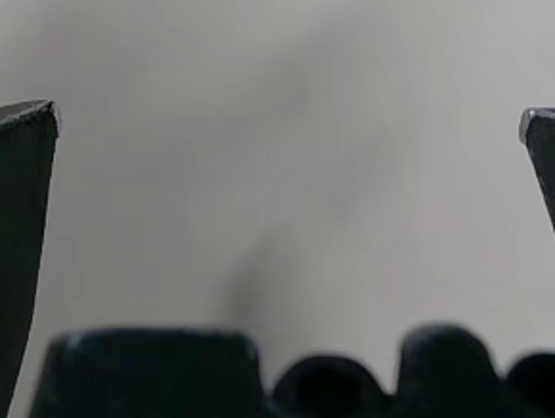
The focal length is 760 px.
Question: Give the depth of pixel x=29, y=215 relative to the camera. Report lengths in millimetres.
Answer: It's about 85 millimetres away.

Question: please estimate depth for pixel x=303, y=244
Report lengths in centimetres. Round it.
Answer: It's 17 centimetres away.

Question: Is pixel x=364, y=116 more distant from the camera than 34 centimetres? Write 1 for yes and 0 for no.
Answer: 0

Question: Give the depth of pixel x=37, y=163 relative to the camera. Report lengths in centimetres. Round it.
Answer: 9 centimetres from the camera.

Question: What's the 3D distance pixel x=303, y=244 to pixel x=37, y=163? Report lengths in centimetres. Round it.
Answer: Just about 9 centimetres.

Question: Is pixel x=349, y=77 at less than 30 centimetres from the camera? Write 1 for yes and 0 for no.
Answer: 1

